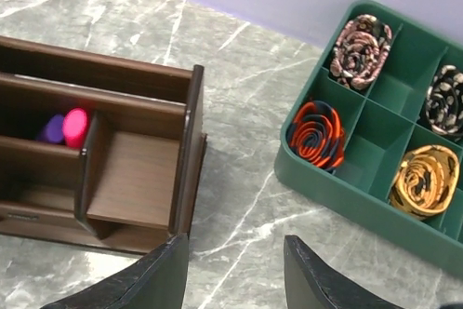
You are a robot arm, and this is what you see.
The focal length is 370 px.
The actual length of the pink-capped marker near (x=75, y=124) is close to 0.030m.
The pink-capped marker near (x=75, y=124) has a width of 0.018m.
